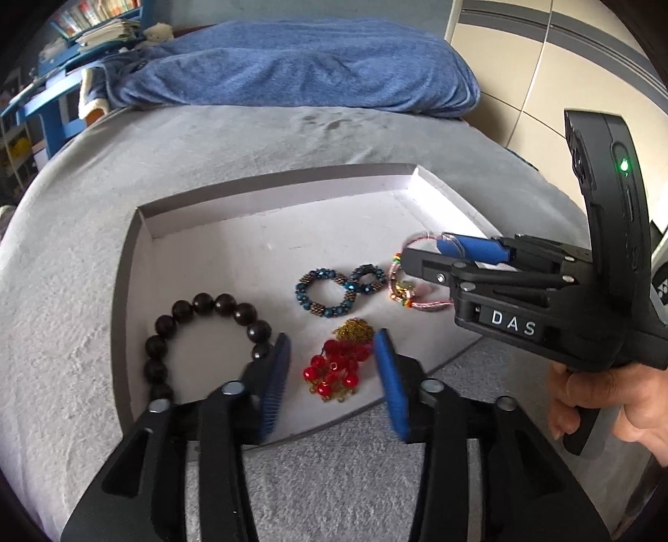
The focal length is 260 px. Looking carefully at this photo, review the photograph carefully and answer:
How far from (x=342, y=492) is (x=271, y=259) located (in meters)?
0.161

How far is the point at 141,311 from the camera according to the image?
0.131m

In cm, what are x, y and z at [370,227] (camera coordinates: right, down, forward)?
(3.2, -4.4, 22.9)

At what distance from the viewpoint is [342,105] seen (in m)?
0.653

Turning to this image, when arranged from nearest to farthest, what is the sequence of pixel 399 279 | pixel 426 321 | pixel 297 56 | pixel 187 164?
1. pixel 426 321
2. pixel 399 279
3. pixel 187 164
4. pixel 297 56

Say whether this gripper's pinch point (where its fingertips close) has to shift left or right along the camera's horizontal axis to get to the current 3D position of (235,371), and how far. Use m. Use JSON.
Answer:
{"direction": "left", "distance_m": 0.055}

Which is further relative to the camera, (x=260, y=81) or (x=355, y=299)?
(x=260, y=81)

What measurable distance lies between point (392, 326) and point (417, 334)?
0.018m

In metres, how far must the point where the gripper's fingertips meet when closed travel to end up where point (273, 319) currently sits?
0.046

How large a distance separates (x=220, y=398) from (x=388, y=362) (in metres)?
0.062

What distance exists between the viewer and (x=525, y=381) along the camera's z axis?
0.145 m

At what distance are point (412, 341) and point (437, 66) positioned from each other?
0.921 m

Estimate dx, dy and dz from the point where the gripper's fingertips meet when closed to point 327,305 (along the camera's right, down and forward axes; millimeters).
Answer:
(-4, -15, 38)

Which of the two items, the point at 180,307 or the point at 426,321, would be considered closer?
the point at 180,307

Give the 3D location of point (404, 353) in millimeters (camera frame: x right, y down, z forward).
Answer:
(44, 49, 153)

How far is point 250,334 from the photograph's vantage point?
136 mm

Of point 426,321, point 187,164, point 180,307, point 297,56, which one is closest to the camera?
point 180,307

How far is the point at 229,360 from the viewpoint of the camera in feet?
0.435

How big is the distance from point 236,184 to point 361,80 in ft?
2.329

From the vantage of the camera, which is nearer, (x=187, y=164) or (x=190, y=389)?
(x=190, y=389)

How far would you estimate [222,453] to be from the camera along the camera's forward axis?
4.8cm

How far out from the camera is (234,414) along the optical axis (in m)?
0.067

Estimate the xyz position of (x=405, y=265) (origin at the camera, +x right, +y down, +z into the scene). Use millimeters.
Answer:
(46, -7, 164)

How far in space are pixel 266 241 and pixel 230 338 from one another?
89mm

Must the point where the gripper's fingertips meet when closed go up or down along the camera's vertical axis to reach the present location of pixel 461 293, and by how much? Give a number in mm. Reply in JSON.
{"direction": "up", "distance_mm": 27}

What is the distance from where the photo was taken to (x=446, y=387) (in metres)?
0.073

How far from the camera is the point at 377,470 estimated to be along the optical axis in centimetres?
10.3
